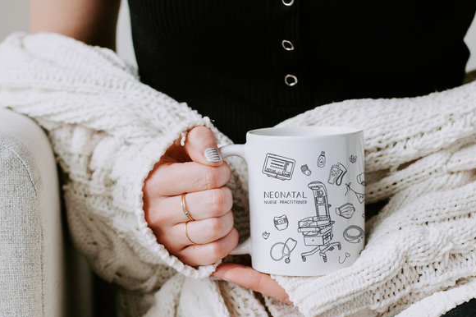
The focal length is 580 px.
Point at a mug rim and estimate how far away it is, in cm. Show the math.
Location: (304, 131)
Edge pixels: (247, 132), (362, 130)
Apparent span = √((362 − 247)² + (132 − 130)²) = 115 px
True span ≈ 8.3 cm
Distance from the camera = focal length × true span ÷ apparent span = 580 × 8.3 ÷ 115 = 41.9 cm
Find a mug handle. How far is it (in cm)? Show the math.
Location: (239, 153)
Edge pixels: (232, 144), (243, 254)
Apparent span = √((243 − 232)² + (254 − 144)²) = 111 px
True span ≈ 7.6 cm
Distance from the camera = focal length × true span ÷ apparent span = 580 × 7.6 ÷ 111 = 39.7 cm
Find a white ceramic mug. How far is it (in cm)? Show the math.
Location: (304, 199)
Edge pixels: (304, 126), (304, 274)
Apparent span = 274 − 126 = 148 px
True span ≈ 9.5 cm
Distance from the camera = focal length × true span ÷ apparent span = 580 × 9.5 ÷ 148 = 37.2 cm
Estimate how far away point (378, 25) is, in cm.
43.8
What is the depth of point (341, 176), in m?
0.368
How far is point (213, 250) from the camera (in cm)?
39.2
